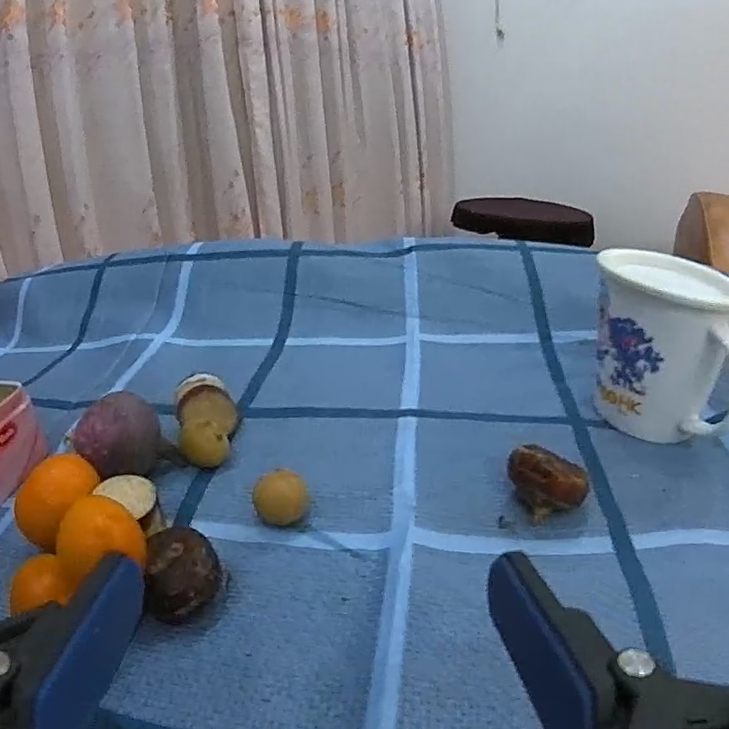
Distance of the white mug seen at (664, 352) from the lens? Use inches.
9.0 in.

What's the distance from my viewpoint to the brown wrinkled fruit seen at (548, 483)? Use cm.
20.5 cm.

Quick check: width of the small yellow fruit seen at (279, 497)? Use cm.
2.7 cm.

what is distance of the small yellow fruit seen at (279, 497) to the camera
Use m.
0.225 m.

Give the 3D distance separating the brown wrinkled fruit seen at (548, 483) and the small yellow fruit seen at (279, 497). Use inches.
4.7 in.

